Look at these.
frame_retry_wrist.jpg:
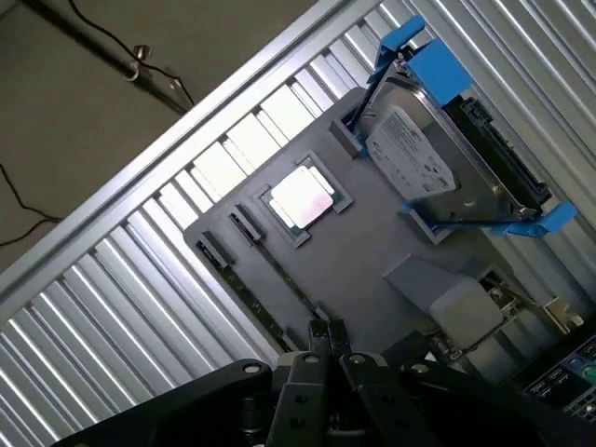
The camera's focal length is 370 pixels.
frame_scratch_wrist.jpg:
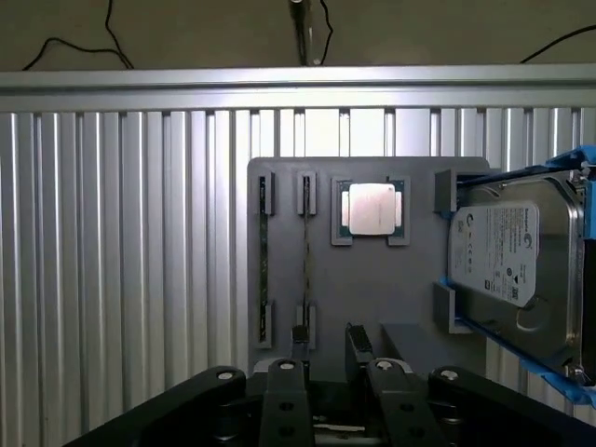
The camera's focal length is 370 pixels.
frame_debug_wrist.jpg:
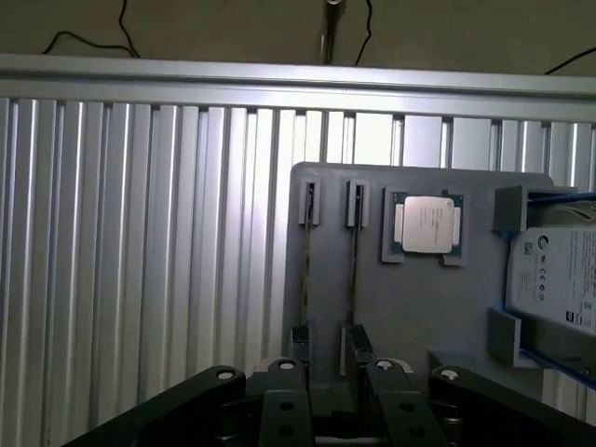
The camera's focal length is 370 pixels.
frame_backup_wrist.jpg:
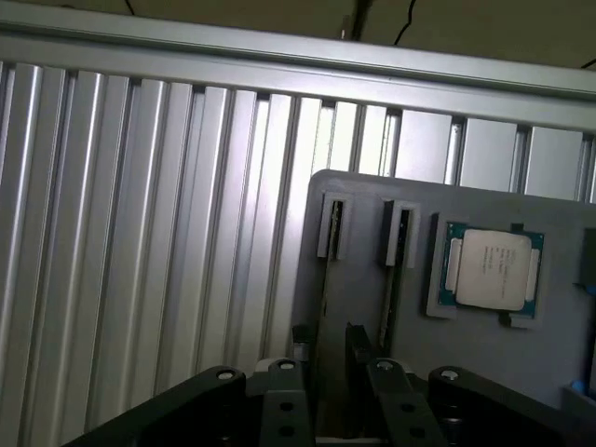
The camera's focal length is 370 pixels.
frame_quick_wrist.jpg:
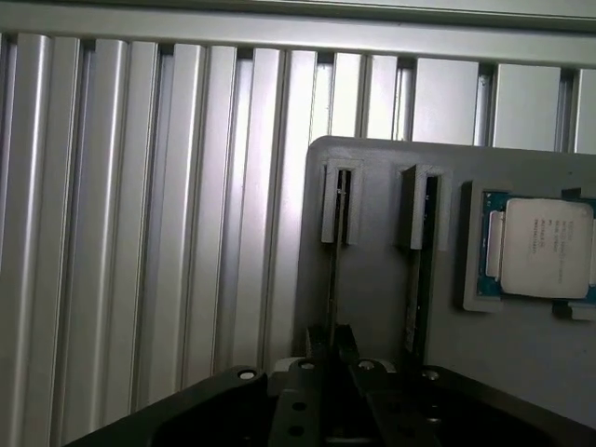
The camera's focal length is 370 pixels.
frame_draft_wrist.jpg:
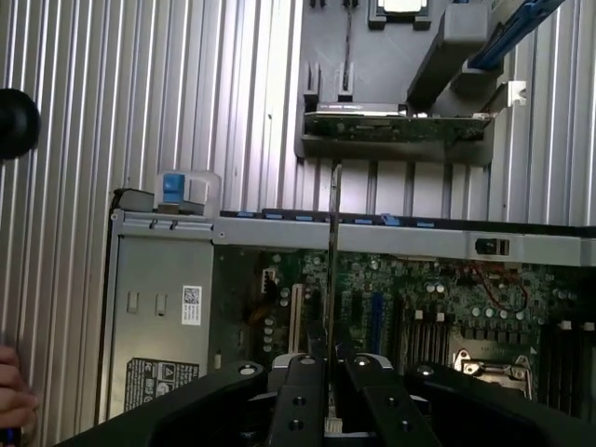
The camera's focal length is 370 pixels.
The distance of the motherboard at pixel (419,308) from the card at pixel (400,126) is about 0.178 m.
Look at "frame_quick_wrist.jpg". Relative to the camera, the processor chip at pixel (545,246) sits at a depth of 0.156 m.
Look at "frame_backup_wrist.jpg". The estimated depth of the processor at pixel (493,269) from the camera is 0.198 m.
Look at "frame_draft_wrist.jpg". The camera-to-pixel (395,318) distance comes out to 0.360 m.
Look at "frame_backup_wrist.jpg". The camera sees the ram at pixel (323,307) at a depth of 0.206 m.
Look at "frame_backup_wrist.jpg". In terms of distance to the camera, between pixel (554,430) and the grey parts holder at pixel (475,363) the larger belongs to the grey parts holder at pixel (475,363).
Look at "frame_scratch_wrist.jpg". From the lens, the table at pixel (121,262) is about 0.329 m away.
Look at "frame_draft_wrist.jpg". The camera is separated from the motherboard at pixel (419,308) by 0.365 m.
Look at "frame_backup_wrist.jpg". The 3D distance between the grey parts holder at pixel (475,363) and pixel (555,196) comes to 0.110 m.
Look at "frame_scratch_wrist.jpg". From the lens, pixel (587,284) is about 0.166 m away.
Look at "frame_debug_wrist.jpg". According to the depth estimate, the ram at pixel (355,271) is 0.286 m from the camera.
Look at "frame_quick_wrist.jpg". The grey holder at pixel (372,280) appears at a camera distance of 0.172 m.
